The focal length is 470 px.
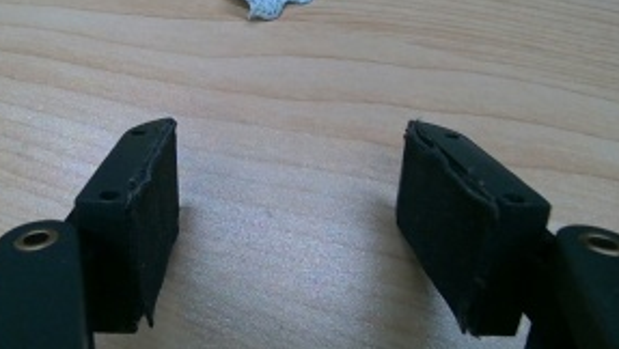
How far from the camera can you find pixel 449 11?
15.3 cm

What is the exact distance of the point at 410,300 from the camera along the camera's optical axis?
0.331 ft

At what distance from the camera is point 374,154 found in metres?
0.119

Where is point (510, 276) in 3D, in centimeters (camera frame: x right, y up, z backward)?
(2.9, -1.5, -7.5)

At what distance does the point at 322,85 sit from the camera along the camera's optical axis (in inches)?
5.12

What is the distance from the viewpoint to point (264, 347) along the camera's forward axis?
0.300 feet

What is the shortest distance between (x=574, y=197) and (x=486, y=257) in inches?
2.32

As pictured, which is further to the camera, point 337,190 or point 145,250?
point 337,190

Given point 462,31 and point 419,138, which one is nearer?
point 419,138

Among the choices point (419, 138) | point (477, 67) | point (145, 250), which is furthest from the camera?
point (477, 67)

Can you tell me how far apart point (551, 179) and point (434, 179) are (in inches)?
2.02

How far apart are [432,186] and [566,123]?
0.218 ft

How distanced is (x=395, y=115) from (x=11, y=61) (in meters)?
0.110

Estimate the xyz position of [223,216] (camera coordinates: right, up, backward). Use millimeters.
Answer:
(-20, -9, -105)

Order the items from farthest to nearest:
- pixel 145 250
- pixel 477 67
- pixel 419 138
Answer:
pixel 477 67 > pixel 419 138 > pixel 145 250

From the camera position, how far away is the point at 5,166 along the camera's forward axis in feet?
0.346

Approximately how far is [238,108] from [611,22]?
0.401 feet

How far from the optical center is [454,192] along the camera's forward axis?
79 mm

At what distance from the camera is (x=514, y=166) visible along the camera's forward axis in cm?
12.2

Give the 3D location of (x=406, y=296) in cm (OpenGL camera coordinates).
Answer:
(1.9, -2.5, -10.1)

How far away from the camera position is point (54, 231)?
6.3 centimetres

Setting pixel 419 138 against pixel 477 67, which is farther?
pixel 477 67

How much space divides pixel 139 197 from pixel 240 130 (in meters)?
0.054
